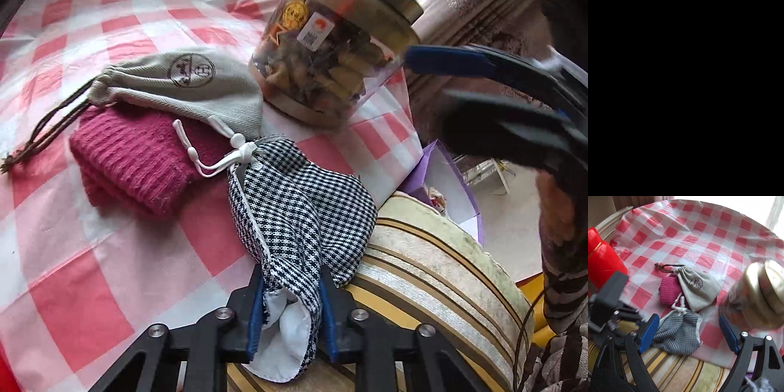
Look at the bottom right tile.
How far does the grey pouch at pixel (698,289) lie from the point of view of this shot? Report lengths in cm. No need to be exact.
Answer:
23 centimetres
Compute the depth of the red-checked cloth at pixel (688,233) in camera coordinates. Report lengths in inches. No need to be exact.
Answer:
16 inches
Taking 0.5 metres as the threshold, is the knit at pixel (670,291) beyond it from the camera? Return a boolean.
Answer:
false
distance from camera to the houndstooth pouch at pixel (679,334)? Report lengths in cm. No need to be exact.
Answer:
20 centimetres
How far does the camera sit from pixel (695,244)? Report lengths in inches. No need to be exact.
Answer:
14 inches
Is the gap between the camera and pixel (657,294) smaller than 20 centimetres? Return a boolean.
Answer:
false
